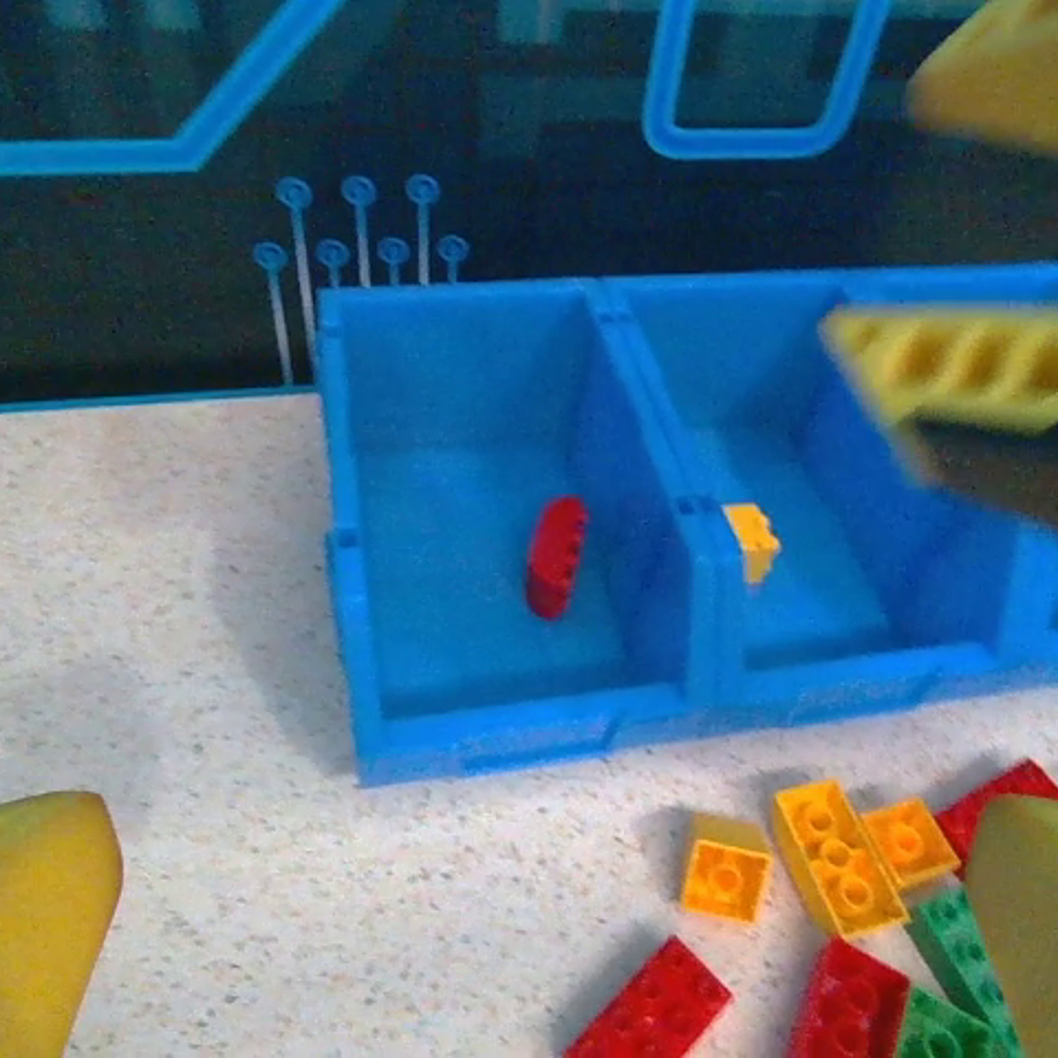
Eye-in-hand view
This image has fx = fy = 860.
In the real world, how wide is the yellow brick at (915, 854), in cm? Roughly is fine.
Approximately 3 cm.
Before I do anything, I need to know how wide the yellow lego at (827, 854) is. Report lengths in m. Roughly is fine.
Approximately 0.04 m.
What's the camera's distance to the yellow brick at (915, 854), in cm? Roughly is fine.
Approximately 37 cm.
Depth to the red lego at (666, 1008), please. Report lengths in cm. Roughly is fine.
Approximately 32 cm.
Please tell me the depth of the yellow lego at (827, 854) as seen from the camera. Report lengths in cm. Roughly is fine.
Approximately 37 cm.
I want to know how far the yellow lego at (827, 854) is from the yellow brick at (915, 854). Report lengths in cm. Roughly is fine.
Approximately 4 cm.
